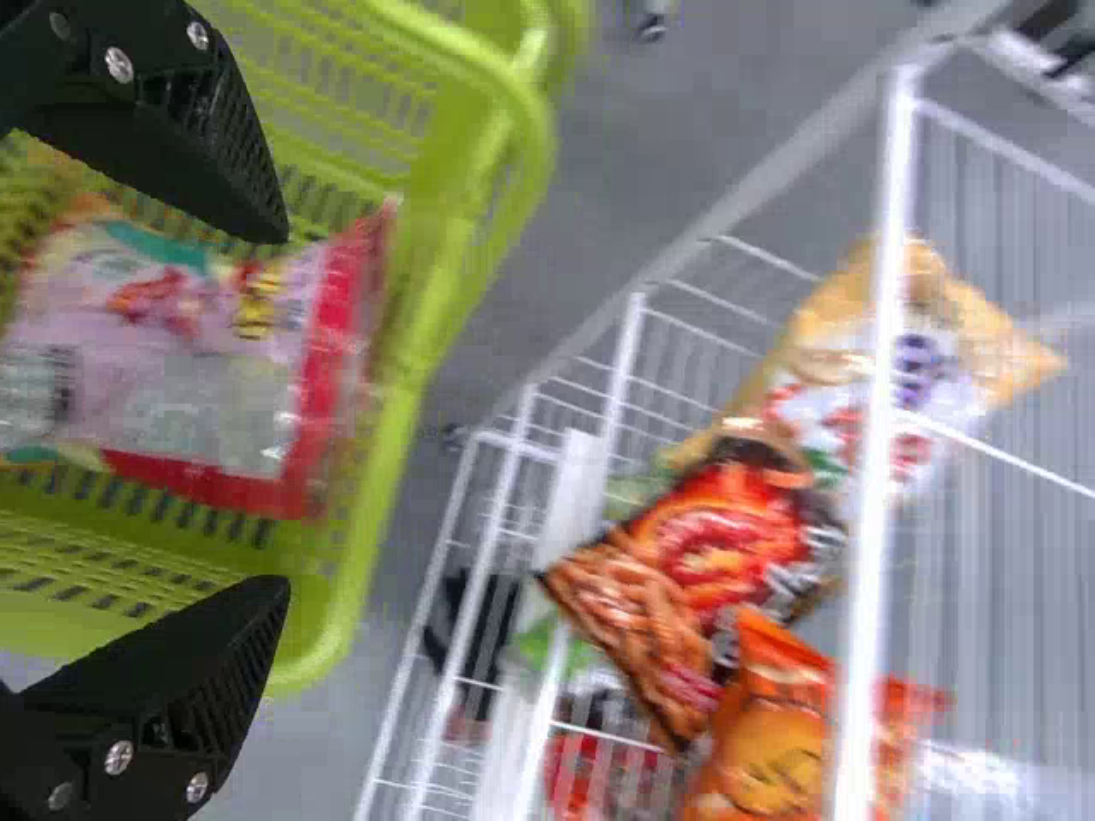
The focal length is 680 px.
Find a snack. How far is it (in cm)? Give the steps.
Location: (743, 534)
Opposite edges: (615, 659), (822, 496)
Size in the image = √((822 - 615)² + (659 - 496)²) = 263 px
Actual size ≈ 18.4 cm
Distance = focal length × actual size / size in the image = 680 × 18.4 / 263 = 47.6 cm
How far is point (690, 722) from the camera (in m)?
0.44
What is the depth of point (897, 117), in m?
0.32
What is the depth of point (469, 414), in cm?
122.2
